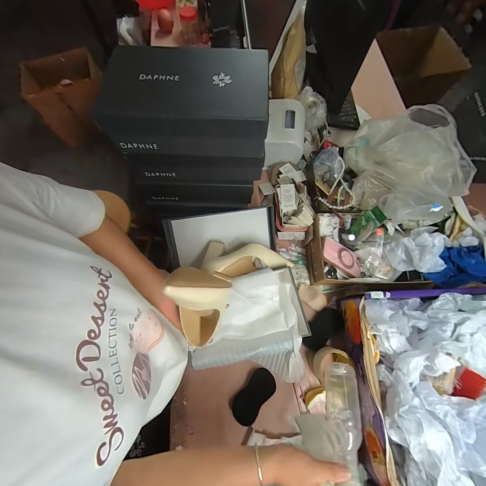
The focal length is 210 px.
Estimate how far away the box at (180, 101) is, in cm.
41.4
